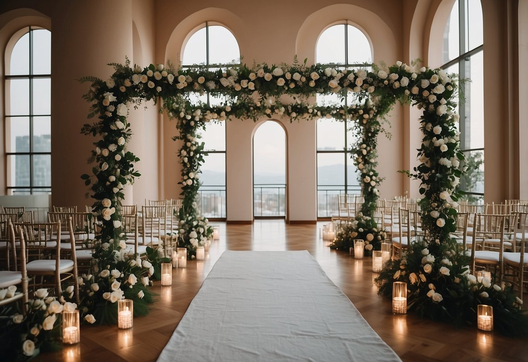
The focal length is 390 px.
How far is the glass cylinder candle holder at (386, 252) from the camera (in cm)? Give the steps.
Endpoints: (384, 241), (384, 265)
Actual size ~ 33.9 cm
Size in the image = 265 - 241 = 24 px
Depth = focal length * actual size / size in the image = 390 * 33.9 / 24 = 550.9 cm
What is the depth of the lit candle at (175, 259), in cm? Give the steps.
Endpoints: (176, 249), (176, 268)
Actual size ~ 27.3 cm
Size in the image = 268 - 249 = 19 px
Depth = focal length * actual size / size in the image = 390 * 27.3 / 19 = 560.4 cm
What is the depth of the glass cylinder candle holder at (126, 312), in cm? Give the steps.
Endpoints: (125, 299), (125, 329)
Actual size ~ 25.8 cm
Size in the image = 329 - 299 = 30 px
Depth = focal length * actual size / size in the image = 390 * 25.8 / 30 = 335.4 cm
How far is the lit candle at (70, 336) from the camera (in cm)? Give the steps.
Endpoints: (71, 326), (71, 344)
Actual size ~ 14.1 cm
Size in the image = 344 - 326 = 18 px
Depth = focal length * actual size / size in the image = 390 * 14.1 / 18 = 305.5 cm
